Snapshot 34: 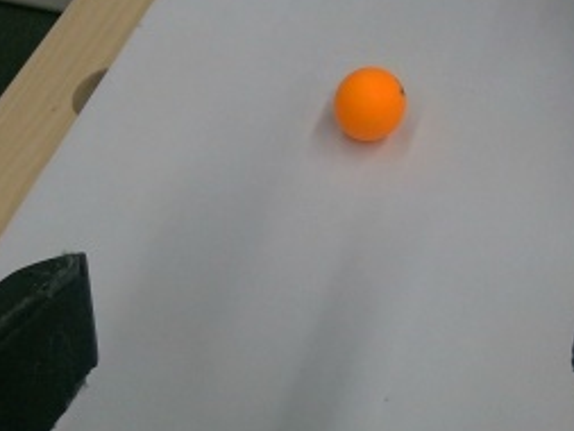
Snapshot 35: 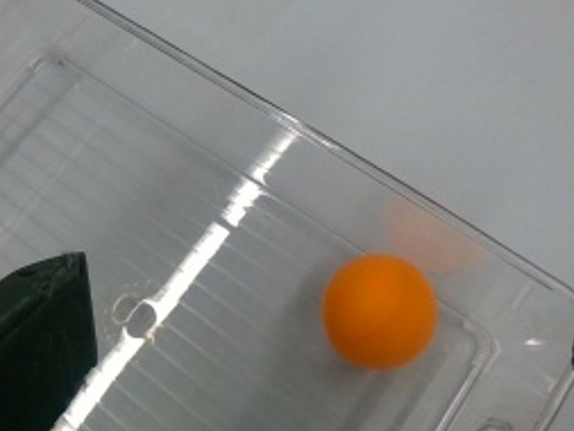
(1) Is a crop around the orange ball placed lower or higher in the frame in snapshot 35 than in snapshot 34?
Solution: lower
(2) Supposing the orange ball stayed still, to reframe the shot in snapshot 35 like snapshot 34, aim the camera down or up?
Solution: down
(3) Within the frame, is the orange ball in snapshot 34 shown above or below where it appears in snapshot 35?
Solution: above
